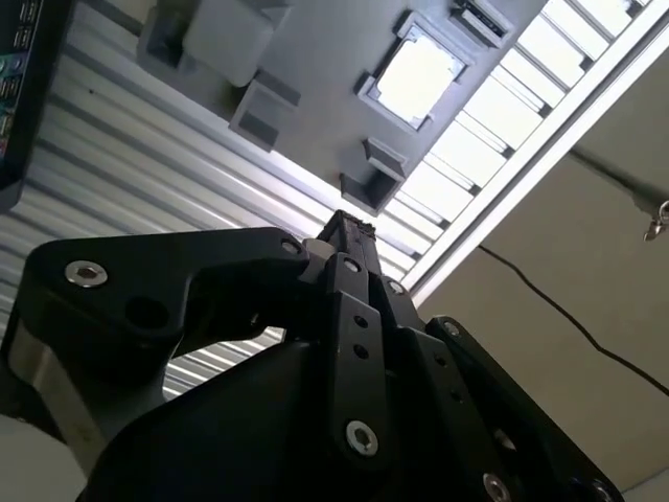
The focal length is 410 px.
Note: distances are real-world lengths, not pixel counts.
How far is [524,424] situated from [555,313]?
1.642m

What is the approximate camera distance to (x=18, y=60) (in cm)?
26.7

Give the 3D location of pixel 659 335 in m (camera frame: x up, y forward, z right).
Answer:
(-0.327, 1.576, 1.254)

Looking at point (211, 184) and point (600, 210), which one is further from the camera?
point (600, 210)

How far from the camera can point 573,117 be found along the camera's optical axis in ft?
1.061

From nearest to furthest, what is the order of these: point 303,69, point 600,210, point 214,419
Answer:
point 214,419
point 303,69
point 600,210

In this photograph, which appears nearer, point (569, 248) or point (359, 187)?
point (359, 187)

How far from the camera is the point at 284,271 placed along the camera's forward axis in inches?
4.13

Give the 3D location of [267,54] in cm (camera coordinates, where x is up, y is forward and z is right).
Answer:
(13.8, 29.0, -4.7)

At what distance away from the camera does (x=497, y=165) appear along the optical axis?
0.342 meters

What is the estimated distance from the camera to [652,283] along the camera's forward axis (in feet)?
4.749

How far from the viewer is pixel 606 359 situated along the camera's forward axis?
1651 mm

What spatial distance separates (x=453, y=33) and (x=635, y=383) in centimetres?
201.7

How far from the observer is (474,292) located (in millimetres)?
1468

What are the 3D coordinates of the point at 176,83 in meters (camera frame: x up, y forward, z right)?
(0.122, 0.301, -0.115)

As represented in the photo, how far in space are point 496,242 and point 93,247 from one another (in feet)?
4.626

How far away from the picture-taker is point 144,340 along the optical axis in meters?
0.064

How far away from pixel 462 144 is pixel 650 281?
1.515m

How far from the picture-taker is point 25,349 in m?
0.070

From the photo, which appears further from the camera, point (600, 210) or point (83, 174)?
point (600, 210)

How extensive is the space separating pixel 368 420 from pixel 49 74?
0.341m

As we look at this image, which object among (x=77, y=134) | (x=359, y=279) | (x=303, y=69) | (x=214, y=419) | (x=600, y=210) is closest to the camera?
(x=214, y=419)

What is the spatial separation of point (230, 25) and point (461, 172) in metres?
0.238
